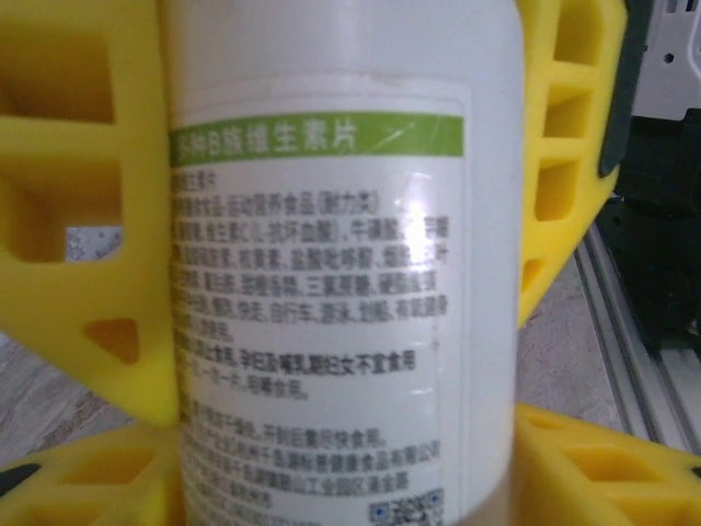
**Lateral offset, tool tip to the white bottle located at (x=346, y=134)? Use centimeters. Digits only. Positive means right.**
-0.2

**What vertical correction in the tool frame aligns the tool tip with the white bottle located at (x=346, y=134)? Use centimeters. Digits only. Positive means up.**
6.5

